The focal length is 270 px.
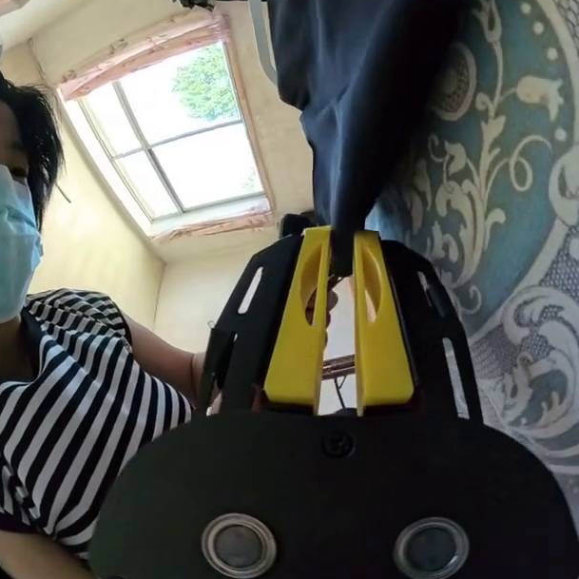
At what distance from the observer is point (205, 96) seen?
1.87 meters

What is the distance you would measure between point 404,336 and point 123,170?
10.862 feet

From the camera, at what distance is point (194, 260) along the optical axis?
11.301 feet

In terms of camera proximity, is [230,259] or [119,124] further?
[230,259]

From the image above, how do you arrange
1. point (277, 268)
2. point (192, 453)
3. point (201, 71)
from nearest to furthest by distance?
point (192, 453) < point (277, 268) < point (201, 71)

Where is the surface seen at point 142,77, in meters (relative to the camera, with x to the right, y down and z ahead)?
(-1.368, -1.684, 1.640)

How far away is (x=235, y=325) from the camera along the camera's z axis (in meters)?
0.08

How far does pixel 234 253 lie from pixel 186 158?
1.31 metres

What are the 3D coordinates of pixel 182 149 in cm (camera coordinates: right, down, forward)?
(-114.0, -133.9, 236.0)

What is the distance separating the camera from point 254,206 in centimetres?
291.2

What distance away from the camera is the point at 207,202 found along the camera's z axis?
301.3 centimetres

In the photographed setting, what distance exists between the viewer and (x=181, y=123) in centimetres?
209.2

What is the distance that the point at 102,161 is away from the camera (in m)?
2.20

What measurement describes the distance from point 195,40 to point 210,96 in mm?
582

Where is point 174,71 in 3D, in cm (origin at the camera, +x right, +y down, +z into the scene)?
(-105.2, -170.0, 163.4)

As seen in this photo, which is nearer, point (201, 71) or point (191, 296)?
point (201, 71)

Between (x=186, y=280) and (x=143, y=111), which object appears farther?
(x=186, y=280)

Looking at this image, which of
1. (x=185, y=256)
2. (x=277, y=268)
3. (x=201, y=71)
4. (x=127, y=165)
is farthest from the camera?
(x=185, y=256)

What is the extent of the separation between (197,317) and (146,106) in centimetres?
224.4

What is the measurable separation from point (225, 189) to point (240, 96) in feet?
3.84

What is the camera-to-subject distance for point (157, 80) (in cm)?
168.7

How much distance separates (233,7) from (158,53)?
0.65 meters

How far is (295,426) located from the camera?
0.176ft
